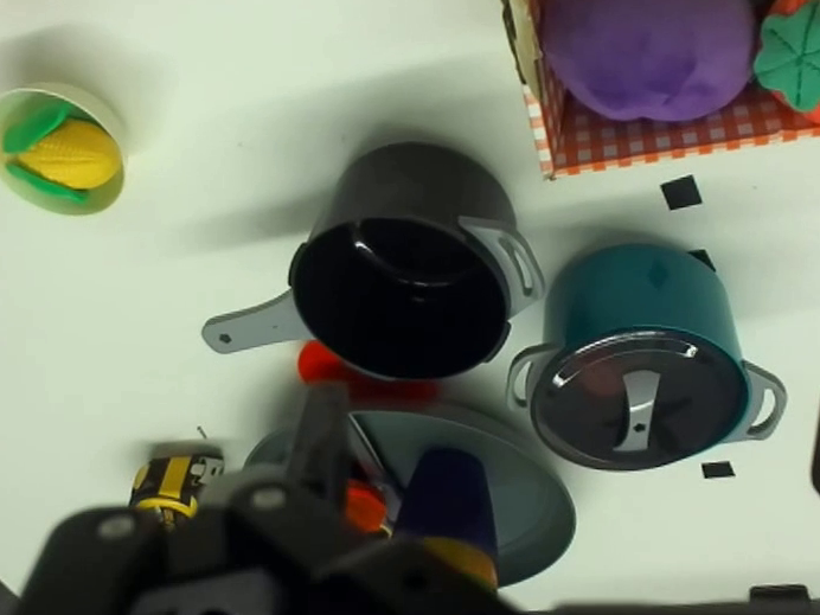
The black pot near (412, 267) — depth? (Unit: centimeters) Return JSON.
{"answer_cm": 52.3}

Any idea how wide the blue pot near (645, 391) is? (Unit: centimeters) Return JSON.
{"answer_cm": 12.7}

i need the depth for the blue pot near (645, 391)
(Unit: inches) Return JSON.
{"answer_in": 18.0}

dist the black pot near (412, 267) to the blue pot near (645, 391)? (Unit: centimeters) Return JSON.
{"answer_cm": 15.4}

